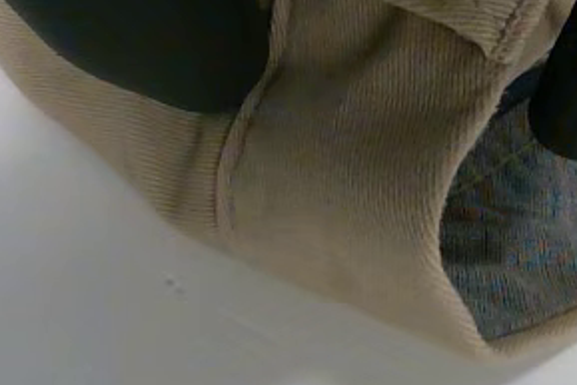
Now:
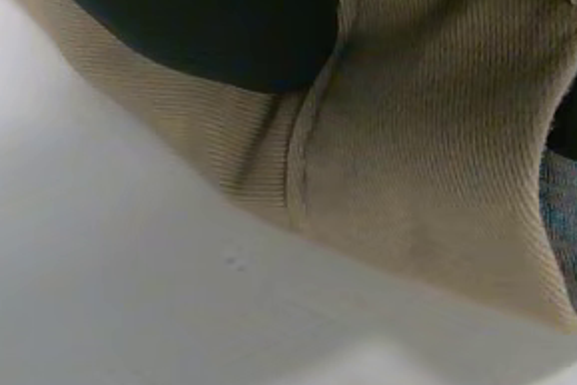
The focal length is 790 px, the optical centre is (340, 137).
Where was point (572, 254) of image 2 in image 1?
[502, 279]
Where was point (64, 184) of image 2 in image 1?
[6, 210]
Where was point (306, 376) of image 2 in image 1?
out of view
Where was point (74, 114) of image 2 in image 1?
[18, 141]
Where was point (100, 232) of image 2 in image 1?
[40, 256]
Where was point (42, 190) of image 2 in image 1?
out of view
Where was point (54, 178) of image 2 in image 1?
out of view
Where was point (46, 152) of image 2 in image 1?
out of view
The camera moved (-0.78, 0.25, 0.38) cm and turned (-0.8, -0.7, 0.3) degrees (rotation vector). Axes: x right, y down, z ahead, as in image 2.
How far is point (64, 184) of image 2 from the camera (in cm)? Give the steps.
In image 1: (6, 210)
Lens distortion: small
With the camera's turn undone = (6, 210) rotated by (0.8, 0.7, -0.3) degrees = (18, 200)
Disparity in x = 18 − 64 = -46 px
Pixels from centre = 18 − 340 = -322 px
Depth = (focal length × move right − pixels from centre × move ahead) / disparity = (790 × (-0.78) − (-322) × 0.38) / (-46) = (-616.2 − (-122.36)) / (-46) = -493.84 / (-46) = 10.7 cm
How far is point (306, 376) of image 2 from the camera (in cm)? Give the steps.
In image 1: out of view, so can't triangulate
Estimated depth ≈ 10.6 cm
